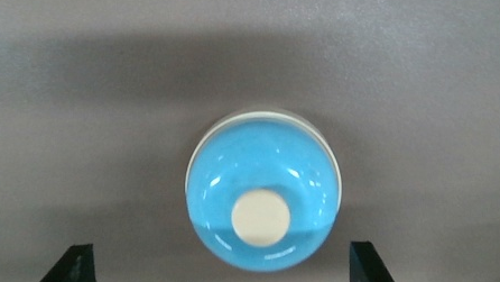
Prompt: Could you tell me how far to the left or right the blue bell seen at (262, 192) is from the fingers (mm)? No need to be exact. Format: JSON Positive means right.
Response: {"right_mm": 15}

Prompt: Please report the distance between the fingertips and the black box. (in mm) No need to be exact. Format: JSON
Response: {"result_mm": null}

